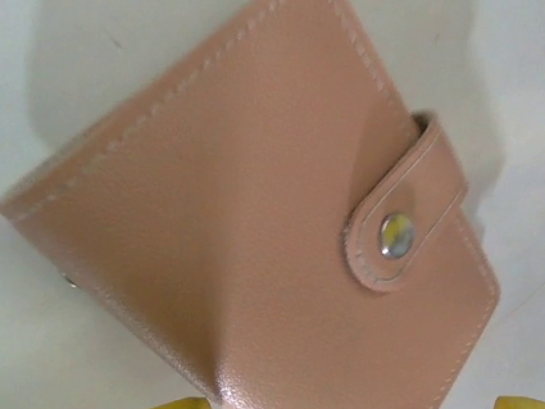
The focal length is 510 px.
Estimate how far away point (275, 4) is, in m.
0.089
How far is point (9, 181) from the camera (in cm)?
8.4
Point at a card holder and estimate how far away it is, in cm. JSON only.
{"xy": [254, 223], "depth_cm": 9.1}
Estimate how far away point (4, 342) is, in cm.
8.7
